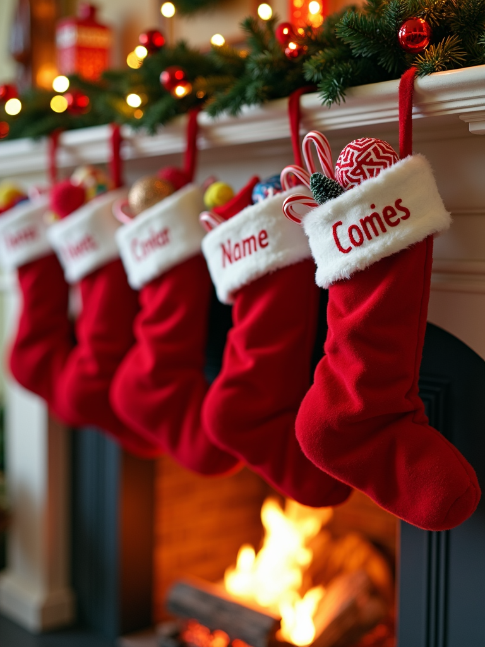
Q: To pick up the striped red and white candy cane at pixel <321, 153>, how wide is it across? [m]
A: 0.04 m
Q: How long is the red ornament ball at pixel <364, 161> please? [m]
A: 0.08 m
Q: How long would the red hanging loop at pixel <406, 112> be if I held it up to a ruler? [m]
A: 0.11 m
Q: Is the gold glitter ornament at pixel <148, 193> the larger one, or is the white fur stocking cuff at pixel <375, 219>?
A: the white fur stocking cuff
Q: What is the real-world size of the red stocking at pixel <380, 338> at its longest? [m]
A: 0.53 m
